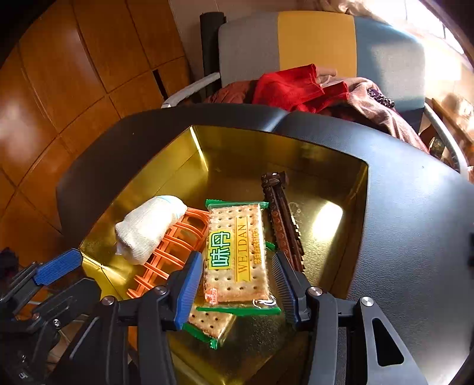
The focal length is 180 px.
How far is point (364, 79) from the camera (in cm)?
38.1
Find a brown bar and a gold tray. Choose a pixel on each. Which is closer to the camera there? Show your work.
Brown bar: pixel (281, 219), depth ≈ 17.2 cm
Gold tray: pixel (335, 166), depth ≈ 19.8 cm
Compare the depths: 17.2 < 19.8
Closer to the camera: brown bar
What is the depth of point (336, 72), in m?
0.553
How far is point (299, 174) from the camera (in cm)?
23.8
